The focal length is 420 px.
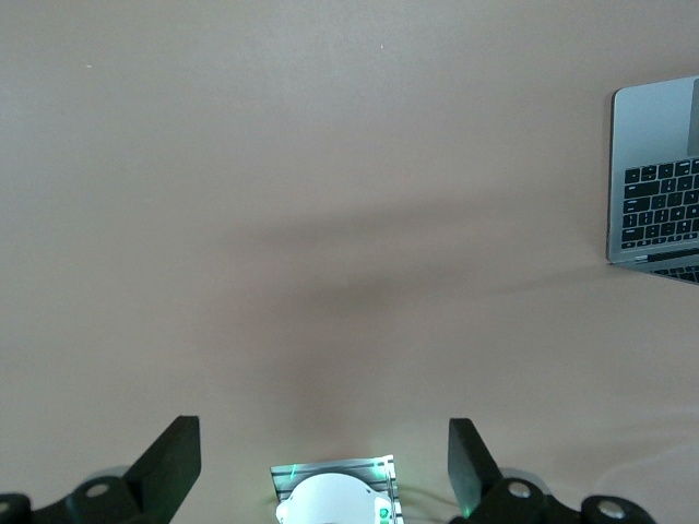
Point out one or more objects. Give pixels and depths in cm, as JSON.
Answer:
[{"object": "laptop", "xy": [656, 185], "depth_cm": 50.0}]

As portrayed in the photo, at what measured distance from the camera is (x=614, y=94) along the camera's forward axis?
0.472m

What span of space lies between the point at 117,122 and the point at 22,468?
578 millimetres

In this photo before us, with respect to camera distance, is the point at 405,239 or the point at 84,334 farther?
the point at 84,334

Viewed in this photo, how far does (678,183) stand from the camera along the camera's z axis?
0.500 meters

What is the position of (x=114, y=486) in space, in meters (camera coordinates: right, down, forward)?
(-0.060, 0.055, 0.105)

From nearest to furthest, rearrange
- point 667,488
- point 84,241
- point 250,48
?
point 250,48, point 84,241, point 667,488

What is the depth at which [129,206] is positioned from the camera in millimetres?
524

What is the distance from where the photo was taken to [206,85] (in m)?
0.475

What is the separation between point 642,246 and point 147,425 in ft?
2.407

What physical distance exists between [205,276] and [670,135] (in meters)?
0.584

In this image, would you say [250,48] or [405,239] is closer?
[250,48]

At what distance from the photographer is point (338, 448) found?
64.6cm

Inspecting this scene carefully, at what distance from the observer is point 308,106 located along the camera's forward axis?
0.481 m

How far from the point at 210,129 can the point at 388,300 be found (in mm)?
304

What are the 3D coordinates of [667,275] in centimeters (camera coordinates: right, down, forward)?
(40.6, 1.1, 54.1)

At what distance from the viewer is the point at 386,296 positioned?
559 mm

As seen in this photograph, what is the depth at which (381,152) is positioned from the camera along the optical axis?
0.497 m
